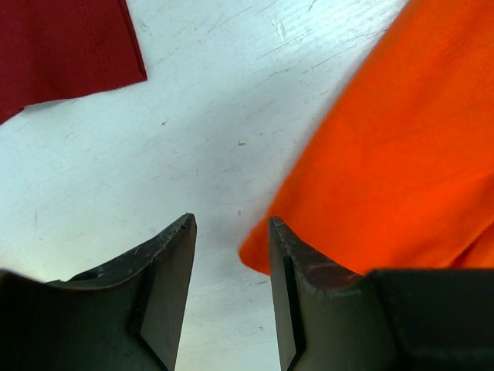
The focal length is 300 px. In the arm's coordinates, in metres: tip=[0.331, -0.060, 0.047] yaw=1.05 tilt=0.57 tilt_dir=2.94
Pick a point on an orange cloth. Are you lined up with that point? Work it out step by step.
Orange cloth: at (390, 185)
Spot straight below the gripper: (244, 196)
Gap right in the image ≈ 0.079 m
Gap up in the image ≈ 0.013 m
Image right, in the arm's axes = (cos(yaw), sin(yaw)) = (cos(1.05), sin(1.05)) = (0.498, 0.867)
Image up, in the arm's axes = (-sin(yaw), cos(yaw)) = (-0.867, 0.498)
Move = gap right × image right + gap up × image up = 0.079 × (0.498, 0.867) + 0.013 × (-0.867, 0.498) = (0.028, 0.075) m
Goal = tip + move = (0.331, -0.060) + (0.028, 0.075) = (0.359, 0.015) m
Length of the move = √(0.028² + 0.075²) = 0.080 m
Lined up (within 0.02 m)? 0.080 ≥ 0.02, so no
